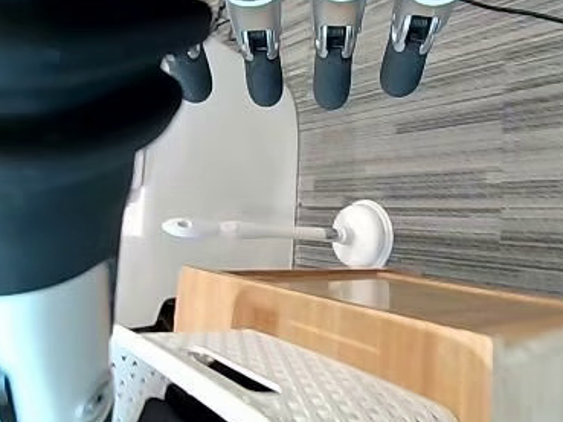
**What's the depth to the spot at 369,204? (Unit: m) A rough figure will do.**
Approximately 0.84 m.

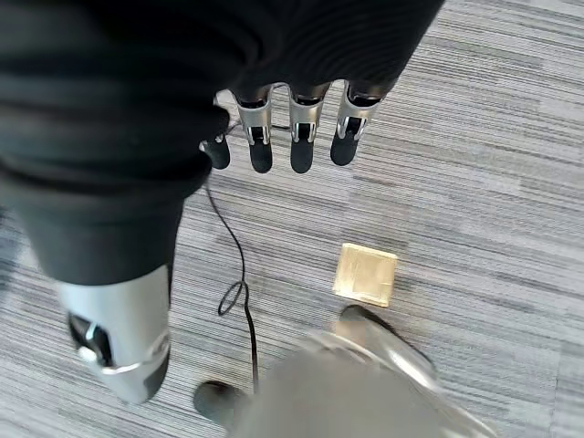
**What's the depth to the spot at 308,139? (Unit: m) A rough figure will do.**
Approximately 0.16 m.

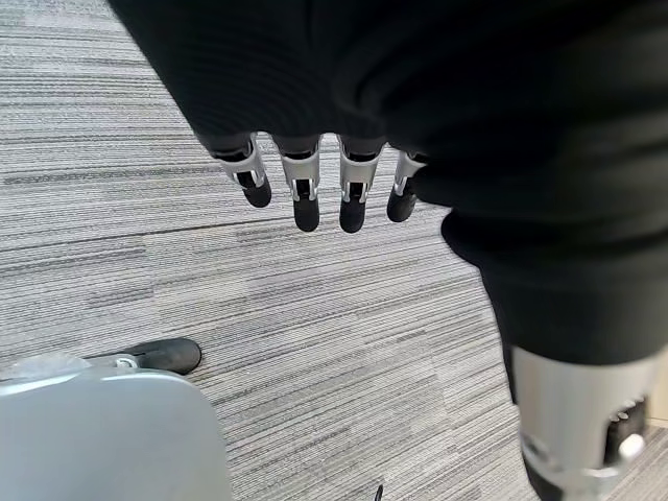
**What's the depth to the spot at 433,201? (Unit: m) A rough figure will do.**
Approximately 0.07 m.

